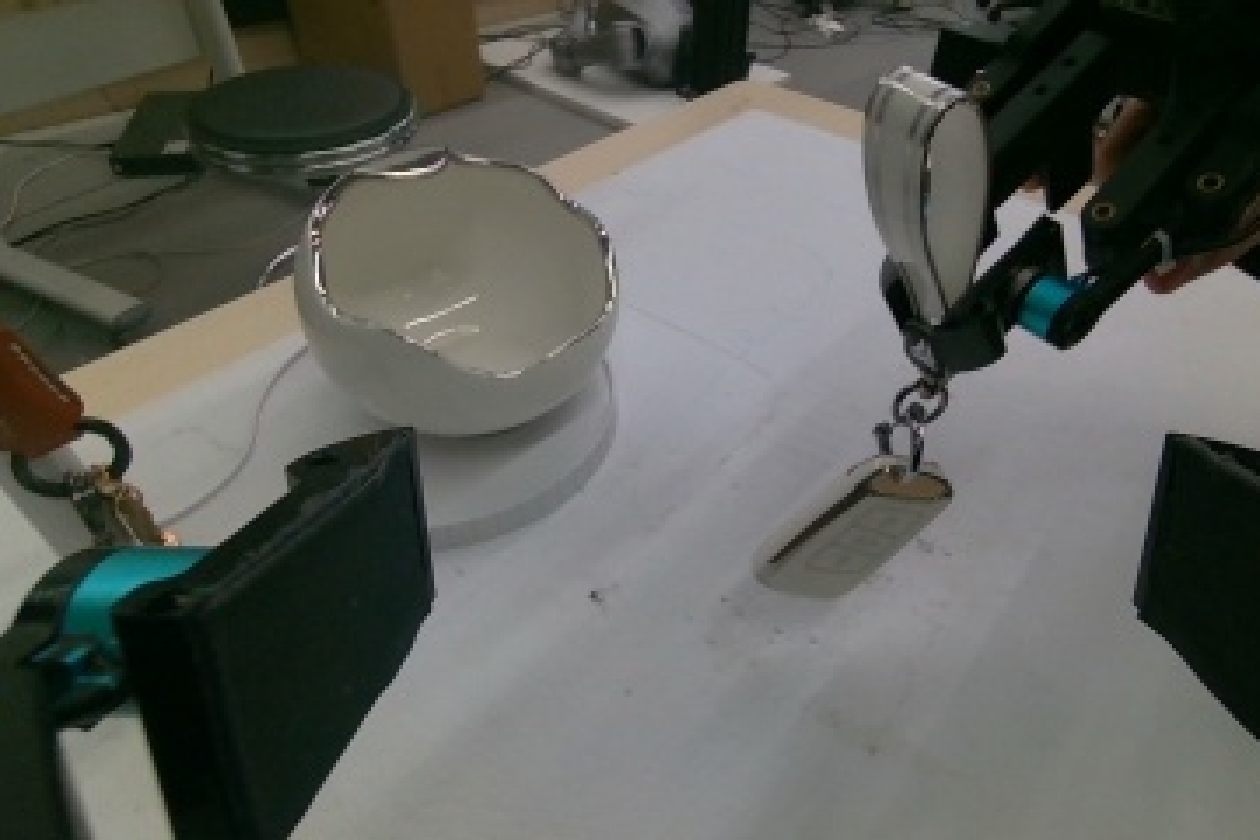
The horizontal direction the white bowl @ (x=456, y=285) must move in the image to reach the grey key fob is right.
Pushing the grey key fob to the white bowl @ (x=456, y=285) moves it, in depth from the camera, farther
For the white bowl @ (x=456, y=285) versus the grey key fob in the camera frame, the vertical direction is up.
